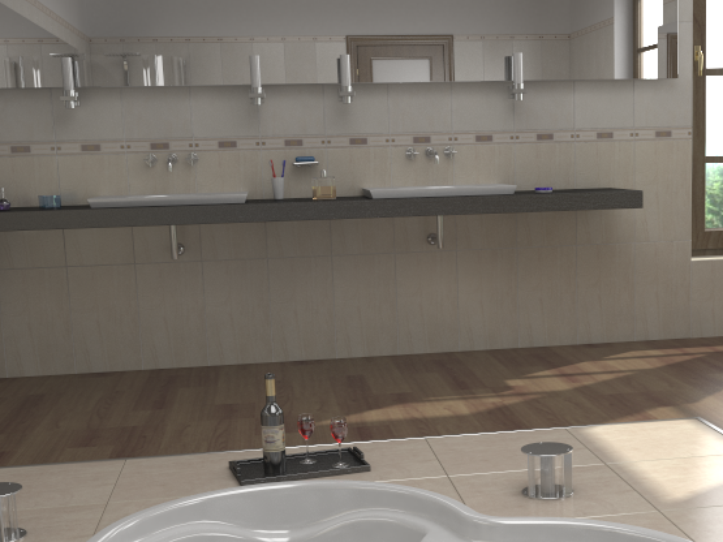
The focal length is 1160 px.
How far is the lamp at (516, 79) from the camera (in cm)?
541.1
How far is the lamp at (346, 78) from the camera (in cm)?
526.4
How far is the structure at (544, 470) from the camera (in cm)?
331.9
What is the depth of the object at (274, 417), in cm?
357.2
